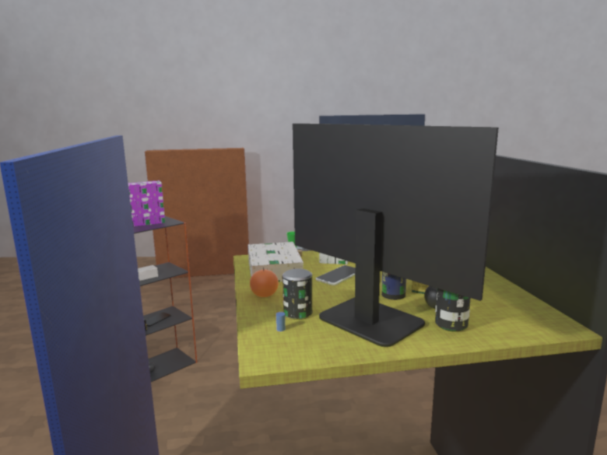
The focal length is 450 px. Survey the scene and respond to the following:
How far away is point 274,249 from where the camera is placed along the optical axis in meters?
1.49

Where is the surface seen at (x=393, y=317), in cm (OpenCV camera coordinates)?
(21.9, 22.0, 109.6)

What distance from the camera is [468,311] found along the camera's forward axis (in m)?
1.04

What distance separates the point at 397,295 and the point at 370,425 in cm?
115.0

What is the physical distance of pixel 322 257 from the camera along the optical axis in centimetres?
151.5

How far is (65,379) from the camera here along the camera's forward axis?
876 millimetres

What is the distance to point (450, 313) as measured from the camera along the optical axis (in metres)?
1.03

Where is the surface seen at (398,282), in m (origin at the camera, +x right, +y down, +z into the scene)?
(0.254, 0.148, 1.208)

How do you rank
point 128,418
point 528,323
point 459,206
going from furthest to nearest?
point 128,418 > point 528,323 > point 459,206

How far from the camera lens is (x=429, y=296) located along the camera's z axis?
3.735 feet

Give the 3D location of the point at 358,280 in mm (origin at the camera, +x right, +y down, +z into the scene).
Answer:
(130, 125, 1066)

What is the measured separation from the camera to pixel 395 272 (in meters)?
1.01

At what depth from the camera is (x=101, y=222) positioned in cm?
117.4

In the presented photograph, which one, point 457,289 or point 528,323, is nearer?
point 457,289

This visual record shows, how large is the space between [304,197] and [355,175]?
7.35 inches

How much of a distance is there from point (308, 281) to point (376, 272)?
0.17 m

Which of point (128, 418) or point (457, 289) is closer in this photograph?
point (457, 289)

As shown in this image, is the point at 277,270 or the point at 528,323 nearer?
the point at 528,323

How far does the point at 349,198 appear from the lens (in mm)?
1073

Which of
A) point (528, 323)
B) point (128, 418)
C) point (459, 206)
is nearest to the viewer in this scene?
point (459, 206)

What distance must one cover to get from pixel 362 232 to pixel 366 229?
1.5 cm

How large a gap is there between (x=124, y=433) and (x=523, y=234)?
1.26 m

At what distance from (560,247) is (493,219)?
0.971ft
